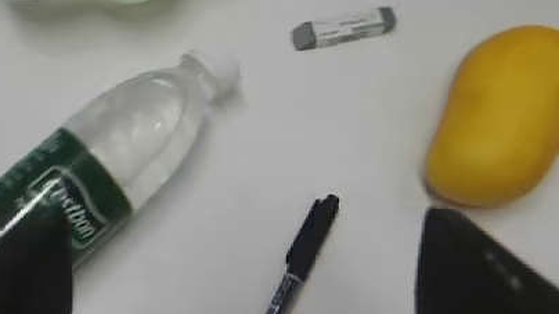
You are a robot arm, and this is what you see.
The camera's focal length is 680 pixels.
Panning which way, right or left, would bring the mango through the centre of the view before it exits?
right
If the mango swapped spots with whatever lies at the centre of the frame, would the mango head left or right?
left
